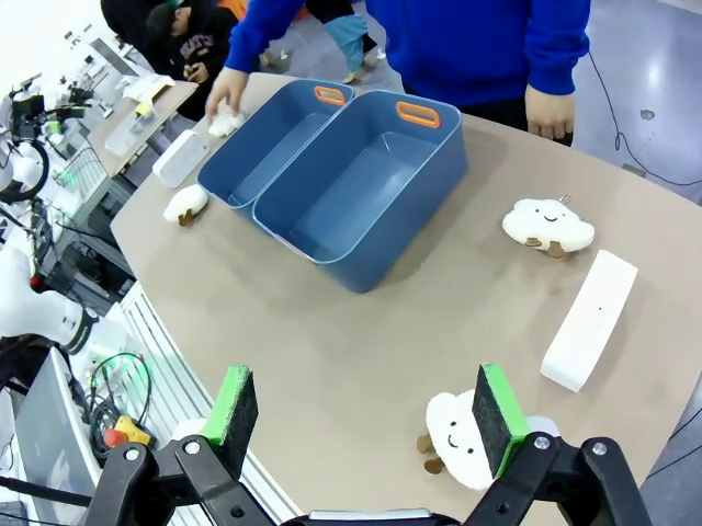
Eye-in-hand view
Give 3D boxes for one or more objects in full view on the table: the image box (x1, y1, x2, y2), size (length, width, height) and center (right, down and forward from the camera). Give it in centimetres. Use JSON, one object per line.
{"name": "blue plastic storage bin", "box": [253, 91, 467, 293], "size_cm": [28.0, 20.9, 9.7], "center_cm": [2.4, -11.6, 55.1]}

